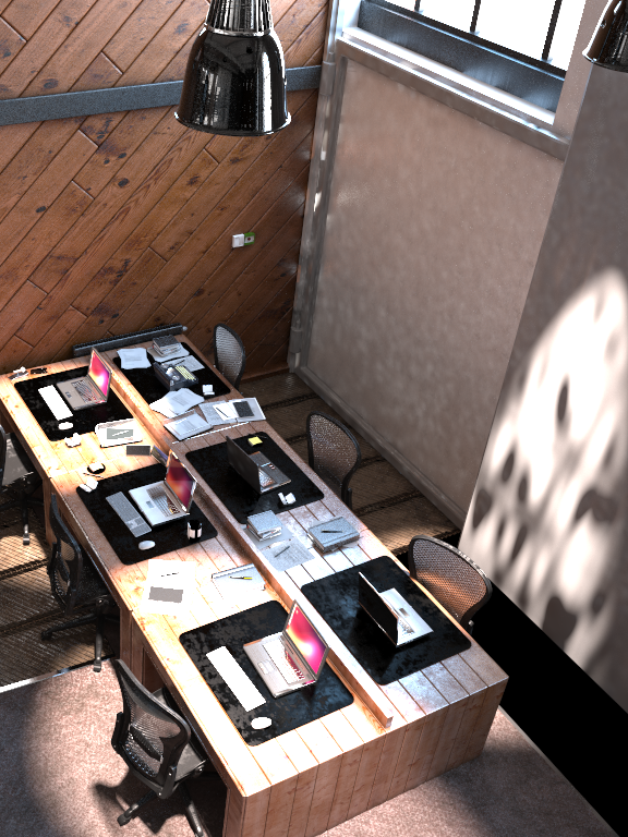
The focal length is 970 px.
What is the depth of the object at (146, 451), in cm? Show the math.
Edge pixels: (125, 446), (167, 457)
Physical size ~ 31.4 cm
Size in the image = sqrt((167 - 125)**2 + (457 - 446)**2) = 43 px
Distance = focal length * physical size / size in the image = 970 * 31.4 / 43 = 708.3 cm
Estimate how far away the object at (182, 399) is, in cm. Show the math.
Edge pixels: (173, 414), (203, 396)
Physical size ~ 26.5 cm
Size in the image = sqrt((203 - 173)**2 + (414 - 396)**2) = 35 px
Distance = focal length * physical size / size in the image = 970 * 26.5 / 35 = 734.4 cm
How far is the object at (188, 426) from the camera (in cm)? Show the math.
Edge pixels: (171, 433), (204, 418)
Physical size ~ 27.5 cm
Size in the image = sqrt((204 - 171)**2 + (433 - 418)**2) = 36 px
Distance = focal length * physical size / size in the image = 970 * 27.5 / 36 = 741.0 cm
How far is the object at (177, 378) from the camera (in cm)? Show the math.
Edge pixels: (155, 376), (196, 379)
Physical size ~ 32.7 cm
Size in the image = sqrt((196 - 155)**2 + (379 - 376)**2) = 41 px
Distance = focal length * physical size / size in the image = 970 * 32.7 / 41 = 773.6 cm
